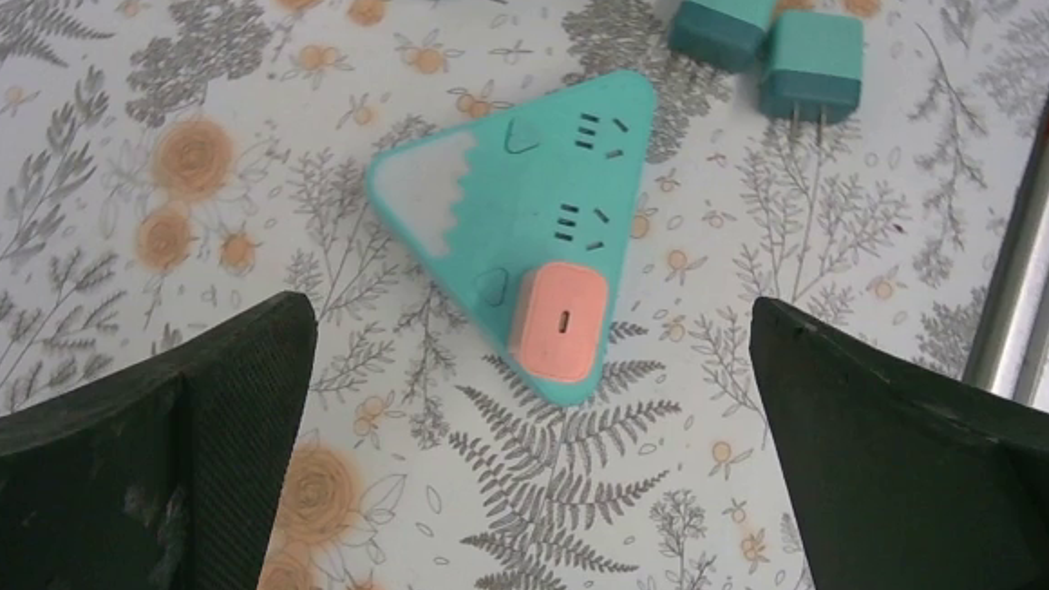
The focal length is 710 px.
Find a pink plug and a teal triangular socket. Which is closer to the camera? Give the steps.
Pink plug: at (563, 299), depth ≈ 25.8 cm
Teal triangular socket: at (527, 187), depth ≈ 30.5 cm
Depths: 25.8 < 30.5
Closer: pink plug
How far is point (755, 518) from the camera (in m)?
0.314
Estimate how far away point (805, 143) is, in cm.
34.4
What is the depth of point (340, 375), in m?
0.333
